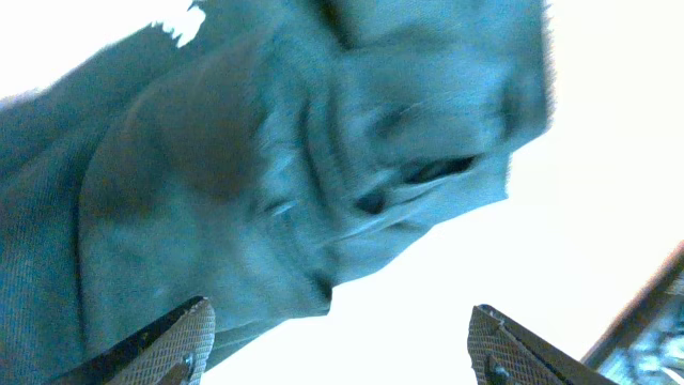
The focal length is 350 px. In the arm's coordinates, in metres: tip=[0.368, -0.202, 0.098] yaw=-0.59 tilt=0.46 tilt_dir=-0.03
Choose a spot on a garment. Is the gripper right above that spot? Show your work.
Garment: pixel (153, 226)
Spot straight below the gripper: (265, 215)
Offset right in the picture ≈ -0.054 m
Offset up in the picture ≈ 0.003 m
Picture right, in the arm's axes = (cos(yaw), sin(yaw)) = (cos(-0.59), sin(-0.59)) = (0.831, -0.556)
Picture up, in the arm's axes = (-sin(yaw), cos(yaw)) = (0.556, 0.831)
Move = offset right * picture right + offset up * picture up = -0.054 * (0.831, -0.556) + 0.003 * (0.556, 0.831) = (-0.043, 0.033) m
New position = tip + move = (0.368, -0.202) + (-0.043, 0.033) = (0.325, -0.169) m
Distance to move = sqrt((-0.043)^2 + 0.033^2) = 0.054 m
Lined up (within 0.02 m)? 0.054 >= 0.02, so no
